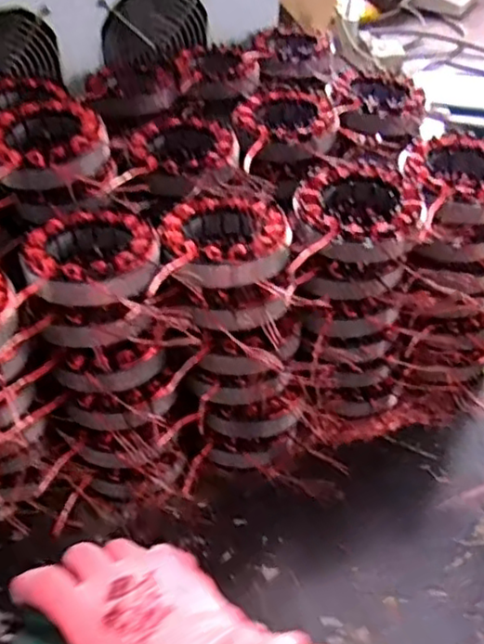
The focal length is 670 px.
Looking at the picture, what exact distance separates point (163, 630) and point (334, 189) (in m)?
0.322

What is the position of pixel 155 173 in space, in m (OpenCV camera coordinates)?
(-0.067, -0.113, 0.513)

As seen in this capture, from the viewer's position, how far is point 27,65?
0.634 meters

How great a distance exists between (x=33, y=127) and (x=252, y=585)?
0.370 m

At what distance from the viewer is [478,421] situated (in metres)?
0.541

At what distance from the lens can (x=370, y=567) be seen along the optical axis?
0.459m

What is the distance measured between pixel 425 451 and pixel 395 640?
163 mm

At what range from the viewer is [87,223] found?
0.452 m

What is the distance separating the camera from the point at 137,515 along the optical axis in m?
0.463

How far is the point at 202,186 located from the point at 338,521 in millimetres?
266

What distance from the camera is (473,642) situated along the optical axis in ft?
1.370

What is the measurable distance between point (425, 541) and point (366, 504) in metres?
0.048

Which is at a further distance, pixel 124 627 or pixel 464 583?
pixel 464 583

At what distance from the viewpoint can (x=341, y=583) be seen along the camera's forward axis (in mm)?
448

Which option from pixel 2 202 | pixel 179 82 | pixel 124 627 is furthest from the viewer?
pixel 179 82

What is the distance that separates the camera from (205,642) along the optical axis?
0.957 ft

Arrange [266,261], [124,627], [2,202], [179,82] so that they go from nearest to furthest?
[124,627]
[266,261]
[2,202]
[179,82]

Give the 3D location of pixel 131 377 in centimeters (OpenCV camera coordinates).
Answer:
(-7.6, 3.8, 45.1)

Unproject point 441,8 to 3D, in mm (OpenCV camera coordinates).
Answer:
(382, -601, 1336)

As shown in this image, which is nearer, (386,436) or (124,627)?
(124,627)

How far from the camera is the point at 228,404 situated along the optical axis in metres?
0.474

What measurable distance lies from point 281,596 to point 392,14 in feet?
3.915

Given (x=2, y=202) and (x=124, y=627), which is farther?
(x=2, y=202)
